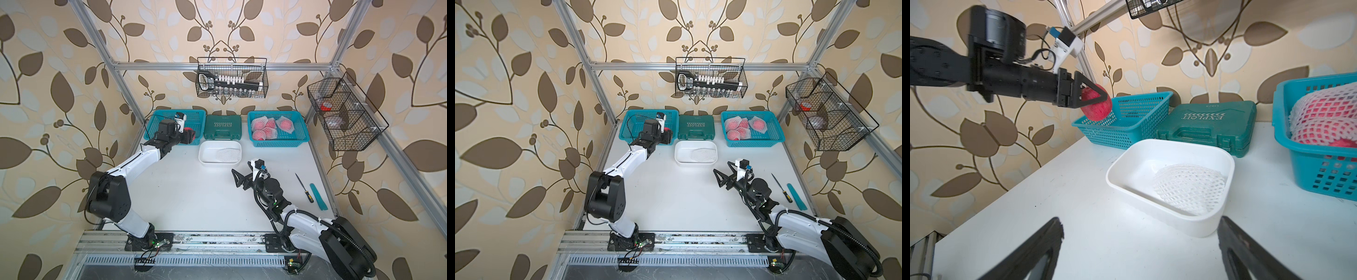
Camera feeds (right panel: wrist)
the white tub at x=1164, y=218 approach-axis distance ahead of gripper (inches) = 4.7
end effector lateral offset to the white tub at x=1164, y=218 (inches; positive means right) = 1.8
